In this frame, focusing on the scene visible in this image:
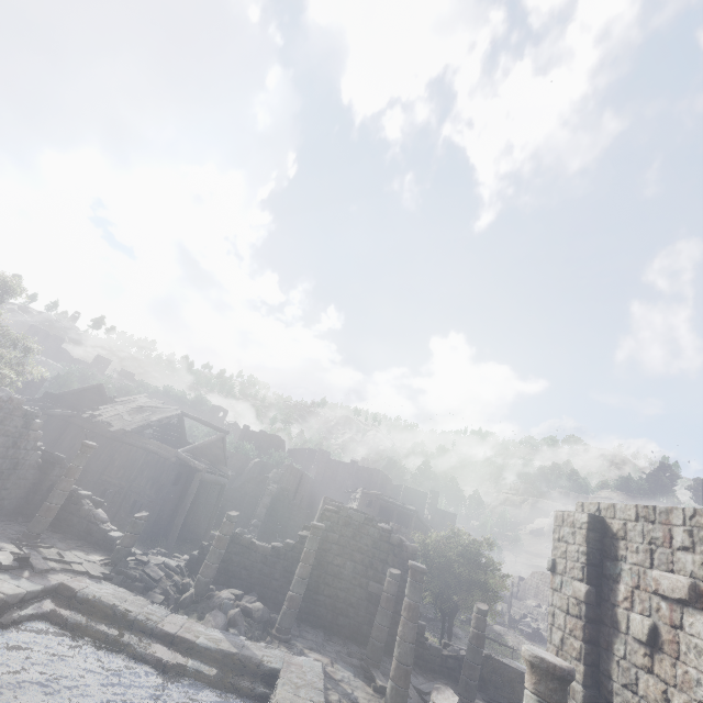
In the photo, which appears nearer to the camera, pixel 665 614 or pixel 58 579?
pixel 665 614

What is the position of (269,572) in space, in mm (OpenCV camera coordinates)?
(-3676, 9942, 15789)

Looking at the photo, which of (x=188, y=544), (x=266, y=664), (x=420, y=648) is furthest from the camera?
(x=188, y=544)

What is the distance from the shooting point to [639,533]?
282 inches

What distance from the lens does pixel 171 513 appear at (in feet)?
82.4

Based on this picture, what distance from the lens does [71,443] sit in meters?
25.6

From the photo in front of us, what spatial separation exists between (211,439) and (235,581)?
1431 cm

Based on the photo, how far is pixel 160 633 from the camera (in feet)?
33.2

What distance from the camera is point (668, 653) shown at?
5.95m

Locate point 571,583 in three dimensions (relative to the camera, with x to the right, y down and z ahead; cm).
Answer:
(500, 528, 798)

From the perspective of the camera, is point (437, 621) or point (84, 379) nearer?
point (437, 621)

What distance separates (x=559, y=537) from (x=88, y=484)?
2812 cm

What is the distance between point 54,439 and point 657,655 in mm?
33457

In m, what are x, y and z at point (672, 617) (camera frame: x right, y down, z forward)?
(5.55, 4.60, 6.07)

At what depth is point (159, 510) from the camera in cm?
2380

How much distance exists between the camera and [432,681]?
14039mm

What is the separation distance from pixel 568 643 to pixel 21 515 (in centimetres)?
2103

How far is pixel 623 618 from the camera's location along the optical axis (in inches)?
272

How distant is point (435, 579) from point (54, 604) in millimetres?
25474

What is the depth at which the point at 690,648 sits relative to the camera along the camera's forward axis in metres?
5.66

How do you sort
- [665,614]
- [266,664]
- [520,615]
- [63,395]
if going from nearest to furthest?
[665,614]
[266,664]
[63,395]
[520,615]

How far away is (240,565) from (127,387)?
7655cm
